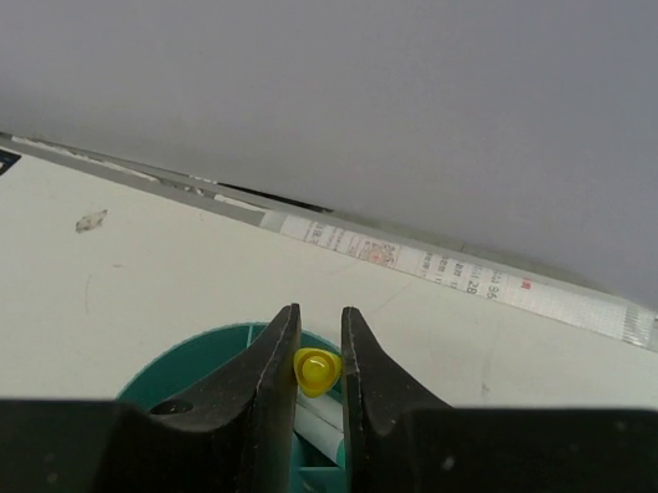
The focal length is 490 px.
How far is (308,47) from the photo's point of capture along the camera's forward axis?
1.056 ft

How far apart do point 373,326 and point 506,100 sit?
0.576 feet

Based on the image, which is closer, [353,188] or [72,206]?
[353,188]

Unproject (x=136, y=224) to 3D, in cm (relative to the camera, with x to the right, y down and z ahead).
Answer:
(-17.8, -2.0, 45.7)

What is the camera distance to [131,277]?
16.50 inches

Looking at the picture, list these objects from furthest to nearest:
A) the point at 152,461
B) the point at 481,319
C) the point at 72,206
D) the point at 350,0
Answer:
the point at 72,206 > the point at 481,319 > the point at 350,0 > the point at 152,461

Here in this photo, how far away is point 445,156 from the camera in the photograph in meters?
0.34

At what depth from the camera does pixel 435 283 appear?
0.37 metres

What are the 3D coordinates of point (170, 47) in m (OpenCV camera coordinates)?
(-0.122, -0.153, 0.384)

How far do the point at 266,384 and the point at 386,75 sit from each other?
0.26m

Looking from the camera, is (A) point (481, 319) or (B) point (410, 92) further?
(A) point (481, 319)

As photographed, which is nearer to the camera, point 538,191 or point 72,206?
point 538,191

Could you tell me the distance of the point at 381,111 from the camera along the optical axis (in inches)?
13.22

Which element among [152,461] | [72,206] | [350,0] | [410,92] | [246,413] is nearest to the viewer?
[152,461]

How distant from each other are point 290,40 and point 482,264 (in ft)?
0.72

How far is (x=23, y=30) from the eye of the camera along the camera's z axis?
1.470 feet

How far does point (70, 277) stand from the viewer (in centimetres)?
43.0

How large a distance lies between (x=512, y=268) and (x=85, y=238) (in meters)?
0.38

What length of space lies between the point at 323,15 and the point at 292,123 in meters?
0.10

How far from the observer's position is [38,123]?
57.7 centimetres

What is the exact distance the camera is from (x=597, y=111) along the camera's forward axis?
26.2 centimetres

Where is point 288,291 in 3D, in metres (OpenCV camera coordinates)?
(-0.032, 0.036, 0.385)

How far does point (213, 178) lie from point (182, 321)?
177mm
